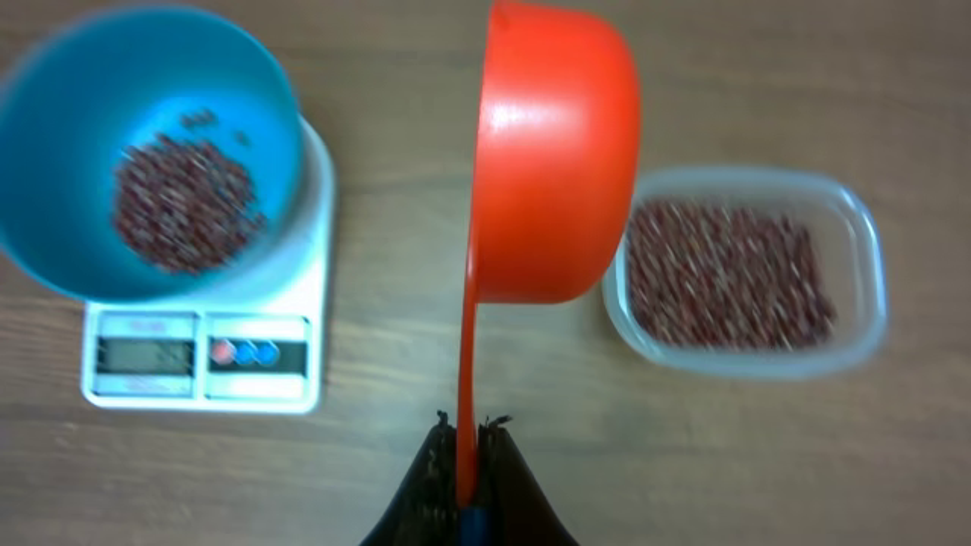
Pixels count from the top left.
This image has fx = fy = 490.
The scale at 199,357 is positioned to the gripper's left.
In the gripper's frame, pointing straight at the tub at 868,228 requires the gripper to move down.
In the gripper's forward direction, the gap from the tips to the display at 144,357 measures 19.4 centimetres.
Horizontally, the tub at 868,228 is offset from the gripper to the right.
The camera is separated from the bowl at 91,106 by 29.3 centimetres.
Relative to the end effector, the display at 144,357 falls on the left.
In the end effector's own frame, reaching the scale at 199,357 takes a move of 18.6 centimetres left, 11.3 centimetres down and 19.5 centimetres forward.
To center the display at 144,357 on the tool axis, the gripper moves 22.2 centimetres left and 11.3 centimetres down.
